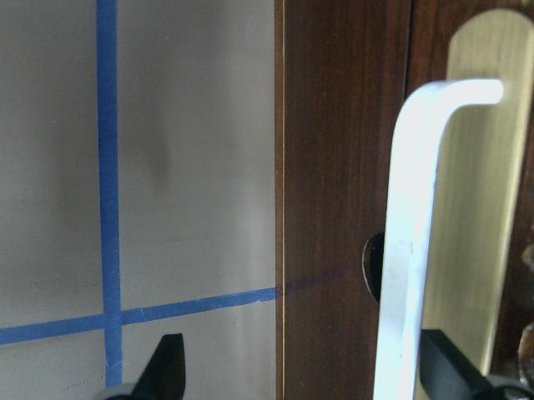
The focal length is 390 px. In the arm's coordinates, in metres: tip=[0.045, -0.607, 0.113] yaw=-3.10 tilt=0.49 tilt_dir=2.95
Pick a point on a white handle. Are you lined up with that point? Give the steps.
White handle: at (427, 110)
Going straight down, the gripper lands at: (210, 255)
Offset right in the picture ≈ 0.017 m
Offset up in the picture ≈ 0.091 m
Picture right, in the arm's axes = (cos(yaw), sin(yaw)) = (cos(-3.10), sin(-3.10)) = (-0.999, -0.042)
Picture up, in the arm's axes = (-sin(yaw), cos(yaw)) = (0.042, -0.999)
Move = offset right · picture right + offset up · picture up = 0.017 · (-0.999, -0.042) + 0.091 · (0.042, -0.999) = (-0.013, -0.092) m
Target = tip + move = (0.045, -0.607) + (-0.013, -0.092) = (0.032, -0.699) m
Length of the move = √((-0.013)² + (-0.092)²) = 0.093 m
Lined up (within 0.02 m)? 0.093 ≥ 0.02, so no
